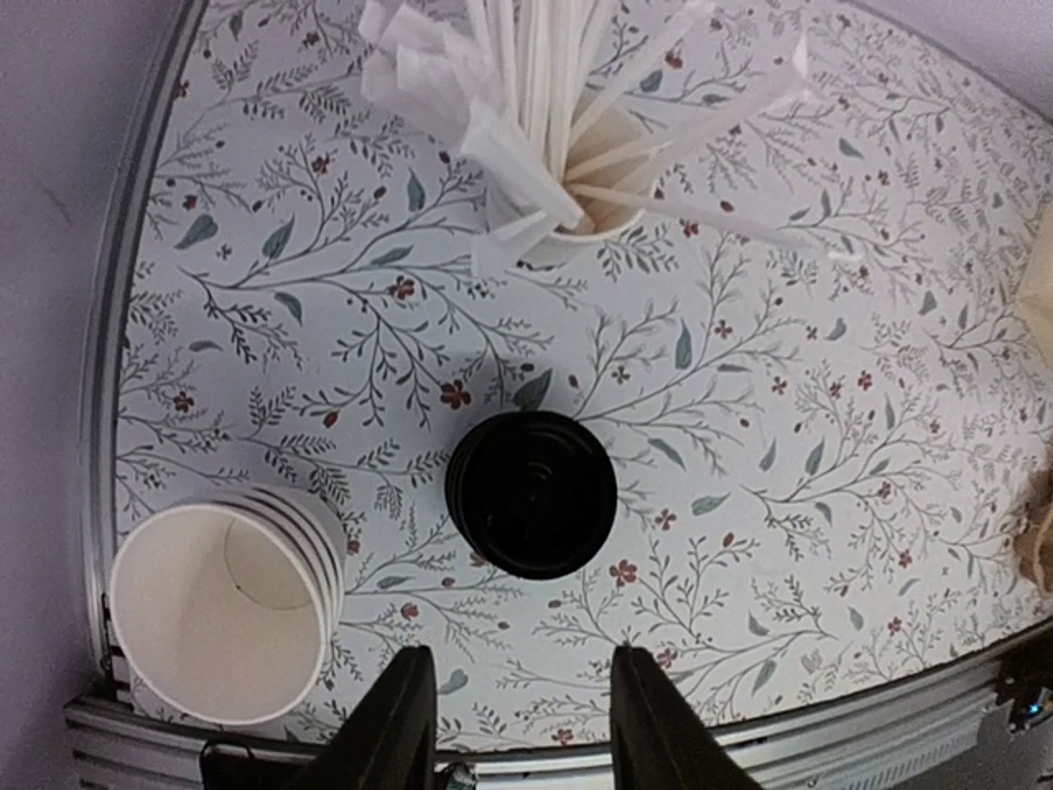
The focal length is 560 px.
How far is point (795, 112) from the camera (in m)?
0.414
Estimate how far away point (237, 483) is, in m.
0.322
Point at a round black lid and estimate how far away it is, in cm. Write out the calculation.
Location: (532, 486)
Edges: (531, 413), (531, 578)
Apparent span = 578 - 413 = 165 px
Real span ≈ 8.7 cm
Depth = focal length × real span / apparent span = 560 × 8.7 / 165 = 29.5 cm
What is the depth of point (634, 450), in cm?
36.7
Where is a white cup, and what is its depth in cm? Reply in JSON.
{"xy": [616, 127], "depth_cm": 26.8}
